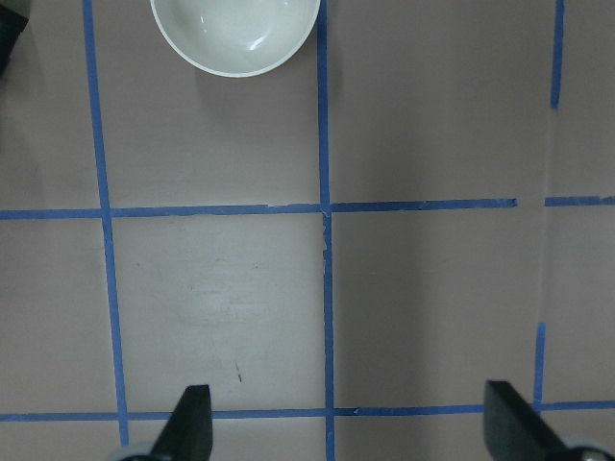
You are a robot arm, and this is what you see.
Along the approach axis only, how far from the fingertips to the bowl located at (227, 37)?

32.6 centimeters

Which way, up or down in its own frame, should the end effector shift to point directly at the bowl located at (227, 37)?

Up

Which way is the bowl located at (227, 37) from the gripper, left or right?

Left

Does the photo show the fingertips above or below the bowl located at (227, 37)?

Below

